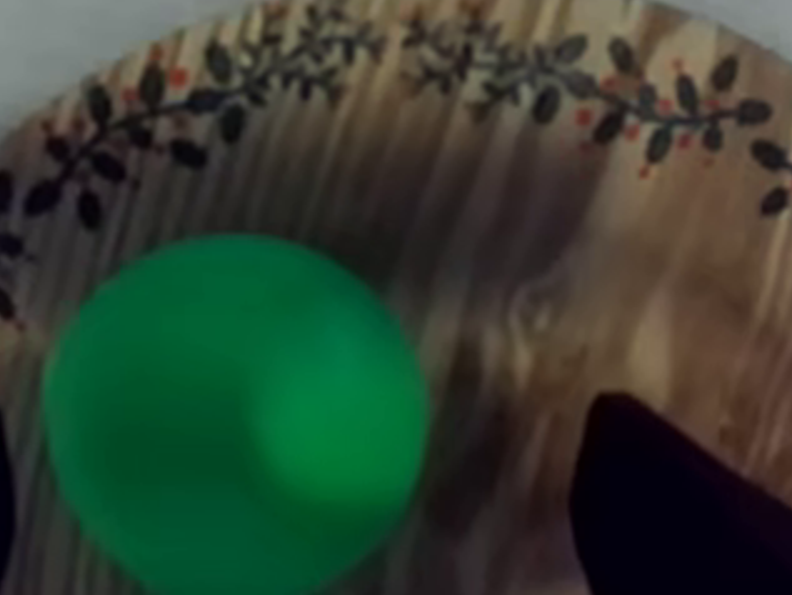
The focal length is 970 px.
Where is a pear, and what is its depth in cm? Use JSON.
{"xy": [233, 423], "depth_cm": 16.0}
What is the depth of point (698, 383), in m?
0.209
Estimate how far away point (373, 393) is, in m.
0.167
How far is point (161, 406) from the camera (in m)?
0.161
